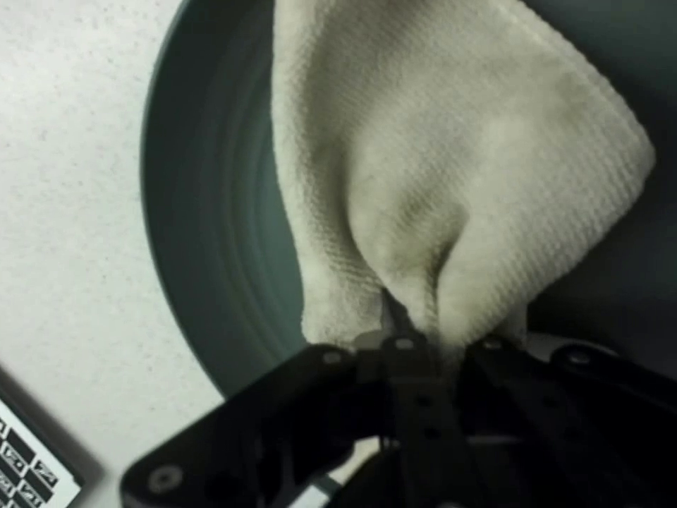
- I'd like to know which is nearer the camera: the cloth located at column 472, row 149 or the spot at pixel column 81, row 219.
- The cloth located at column 472, row 149
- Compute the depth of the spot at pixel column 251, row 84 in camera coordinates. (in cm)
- 19.2 cm
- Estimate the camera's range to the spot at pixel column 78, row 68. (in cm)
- 23.3 cm
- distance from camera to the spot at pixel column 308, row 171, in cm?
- 15.7 cm
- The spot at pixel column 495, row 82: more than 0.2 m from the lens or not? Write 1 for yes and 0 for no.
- 0
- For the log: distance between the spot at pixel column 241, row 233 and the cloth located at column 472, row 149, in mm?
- 111 mm
